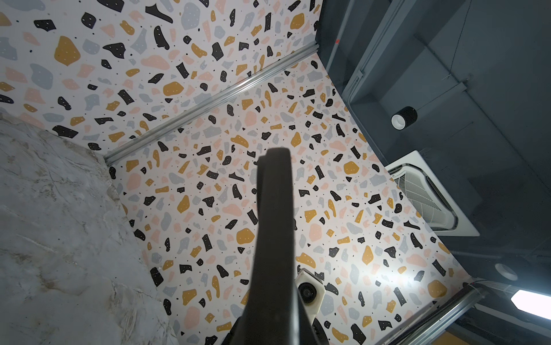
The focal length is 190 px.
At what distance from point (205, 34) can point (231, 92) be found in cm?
23.7

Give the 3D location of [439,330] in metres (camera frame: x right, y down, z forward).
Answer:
(0.535, 0.440, 0.613)

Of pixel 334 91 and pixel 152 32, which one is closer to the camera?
pixel 152 32

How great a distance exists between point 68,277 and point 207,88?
0.628 m

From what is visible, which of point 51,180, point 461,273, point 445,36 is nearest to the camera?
point 51,180

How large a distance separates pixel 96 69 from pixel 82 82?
4.9 cm

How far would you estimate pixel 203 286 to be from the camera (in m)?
0.666

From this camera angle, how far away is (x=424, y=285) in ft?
2.277

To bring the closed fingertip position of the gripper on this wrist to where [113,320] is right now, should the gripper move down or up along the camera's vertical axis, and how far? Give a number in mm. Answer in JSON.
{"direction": "down", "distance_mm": 230}

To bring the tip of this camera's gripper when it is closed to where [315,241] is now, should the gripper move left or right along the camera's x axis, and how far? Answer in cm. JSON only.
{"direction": "right", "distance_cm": 16.4}

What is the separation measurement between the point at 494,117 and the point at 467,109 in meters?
0.227

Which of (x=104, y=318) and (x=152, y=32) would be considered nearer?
(x=104, y=318)

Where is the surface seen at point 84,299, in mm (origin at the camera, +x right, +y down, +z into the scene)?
(-374, 218, 386)

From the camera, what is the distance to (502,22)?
5.291 feet

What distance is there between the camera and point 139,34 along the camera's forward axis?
0.473 m

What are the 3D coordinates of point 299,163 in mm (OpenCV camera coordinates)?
(112, -68, 787)

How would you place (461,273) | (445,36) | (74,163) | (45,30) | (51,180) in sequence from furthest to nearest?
1. (445,36)
2. (461,273)
3. (74,163)
4. (51,180)
5. (45,30)

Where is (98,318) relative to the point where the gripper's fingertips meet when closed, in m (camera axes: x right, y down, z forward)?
(-0.350, 0.207, 0.296)

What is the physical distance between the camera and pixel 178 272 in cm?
67.0

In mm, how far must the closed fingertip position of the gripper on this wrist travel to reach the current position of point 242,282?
653

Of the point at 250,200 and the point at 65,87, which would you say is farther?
the point at 250,200

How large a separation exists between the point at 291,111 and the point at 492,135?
2.462 m

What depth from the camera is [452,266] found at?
70.9 centimetres

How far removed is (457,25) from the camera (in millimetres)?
1865

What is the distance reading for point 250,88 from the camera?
81.4 centimetres

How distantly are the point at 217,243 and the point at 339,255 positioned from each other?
17.75 inches

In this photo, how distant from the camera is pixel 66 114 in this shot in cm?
52.8
